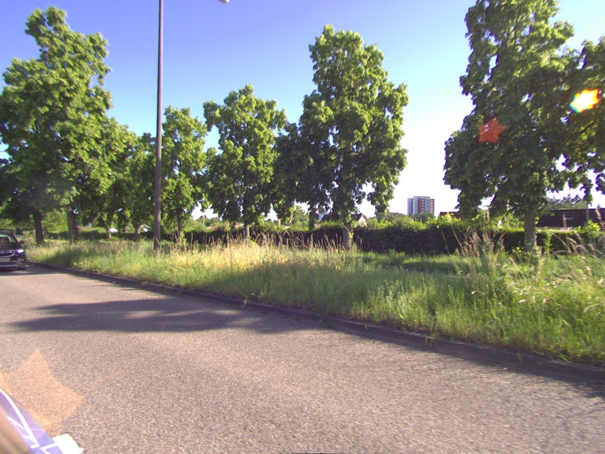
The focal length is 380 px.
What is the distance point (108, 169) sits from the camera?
21.5m

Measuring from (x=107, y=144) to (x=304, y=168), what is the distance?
11526 mm

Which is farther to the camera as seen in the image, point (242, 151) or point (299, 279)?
point (242, 151)

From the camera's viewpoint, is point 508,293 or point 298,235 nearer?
point 508,293

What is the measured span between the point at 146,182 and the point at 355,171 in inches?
1003

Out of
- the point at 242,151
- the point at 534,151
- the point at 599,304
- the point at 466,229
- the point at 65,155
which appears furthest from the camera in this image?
the point at 242,151

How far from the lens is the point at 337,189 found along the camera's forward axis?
81.2 feet

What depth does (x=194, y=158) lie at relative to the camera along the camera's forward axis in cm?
4093

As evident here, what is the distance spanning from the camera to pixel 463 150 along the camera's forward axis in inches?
740

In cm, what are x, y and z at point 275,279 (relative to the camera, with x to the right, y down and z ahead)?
(-58, 109, 820)

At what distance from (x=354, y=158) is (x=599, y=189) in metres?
13.8

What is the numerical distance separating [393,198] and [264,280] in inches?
813

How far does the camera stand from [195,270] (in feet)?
32.9

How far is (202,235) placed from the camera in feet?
150

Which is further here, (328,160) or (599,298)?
(328,160)

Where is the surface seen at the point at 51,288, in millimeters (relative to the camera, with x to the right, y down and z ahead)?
(-7205, 1703, 11165)

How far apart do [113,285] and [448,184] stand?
62.6 feet

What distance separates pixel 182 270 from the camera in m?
10.6

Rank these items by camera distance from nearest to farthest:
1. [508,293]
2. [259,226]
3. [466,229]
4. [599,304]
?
[599,304] → [508,293] → [466,229] → [259,226]

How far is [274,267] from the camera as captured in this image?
28.4 ft

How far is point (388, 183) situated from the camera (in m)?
27.7

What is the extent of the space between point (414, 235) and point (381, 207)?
124 inches

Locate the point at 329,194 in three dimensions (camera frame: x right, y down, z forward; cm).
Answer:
(199, -224, 2675)
